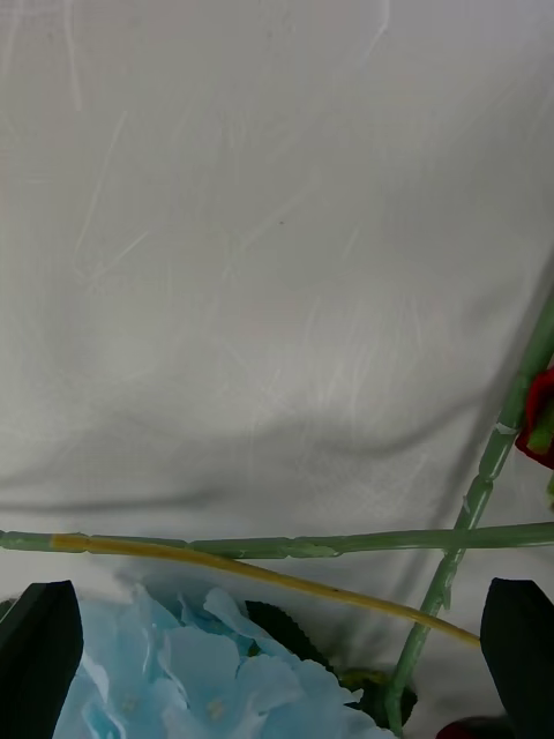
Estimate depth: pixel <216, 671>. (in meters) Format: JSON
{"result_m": 0.138}
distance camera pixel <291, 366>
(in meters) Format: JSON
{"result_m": 0.121}
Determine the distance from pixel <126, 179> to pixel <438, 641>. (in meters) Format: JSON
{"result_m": 0.200}
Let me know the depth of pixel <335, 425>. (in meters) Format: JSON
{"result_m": 0.130}
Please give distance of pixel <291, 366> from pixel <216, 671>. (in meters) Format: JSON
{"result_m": 0.097}
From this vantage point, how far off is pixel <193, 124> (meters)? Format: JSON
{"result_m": 0.093}
